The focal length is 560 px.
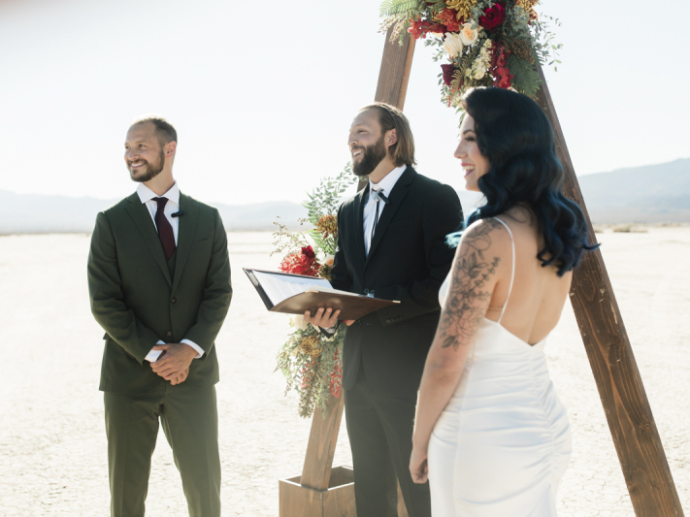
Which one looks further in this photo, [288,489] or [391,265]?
[288,489]

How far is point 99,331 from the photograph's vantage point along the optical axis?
10.9 m

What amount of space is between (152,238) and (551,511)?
240 cm

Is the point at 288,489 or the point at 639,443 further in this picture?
the point at 288,489

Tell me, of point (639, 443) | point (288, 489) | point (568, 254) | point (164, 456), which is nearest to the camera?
point (568, 254)

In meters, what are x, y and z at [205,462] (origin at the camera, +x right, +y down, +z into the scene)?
(-0.80, 1.17, 3.22)

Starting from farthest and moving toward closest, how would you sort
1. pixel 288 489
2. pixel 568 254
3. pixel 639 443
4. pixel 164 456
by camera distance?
1. pixel 164 456
2. pixel 288 489
3. pixel 639 443
4. pixel 568 254

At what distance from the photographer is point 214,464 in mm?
3267

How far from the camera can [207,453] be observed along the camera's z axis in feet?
10.6

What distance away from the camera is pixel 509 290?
6.34 ft

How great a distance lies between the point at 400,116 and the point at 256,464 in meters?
3.32

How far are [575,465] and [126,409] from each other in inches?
151

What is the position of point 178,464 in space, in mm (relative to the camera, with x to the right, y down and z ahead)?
(-964, 1188, 3229)

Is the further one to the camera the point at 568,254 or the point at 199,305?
the point at 199,305

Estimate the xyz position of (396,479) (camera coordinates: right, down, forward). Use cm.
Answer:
(30, 129, 326)

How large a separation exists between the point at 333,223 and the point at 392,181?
2.34 feet

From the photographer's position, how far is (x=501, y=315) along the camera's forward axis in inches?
77.6

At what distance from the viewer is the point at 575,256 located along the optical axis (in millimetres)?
1950

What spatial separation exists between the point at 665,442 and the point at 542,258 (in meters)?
4.60

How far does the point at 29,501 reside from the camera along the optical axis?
411cm

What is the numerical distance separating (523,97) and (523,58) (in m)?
1.09

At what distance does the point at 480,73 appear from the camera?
3032 mm

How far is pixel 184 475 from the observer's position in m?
3.22
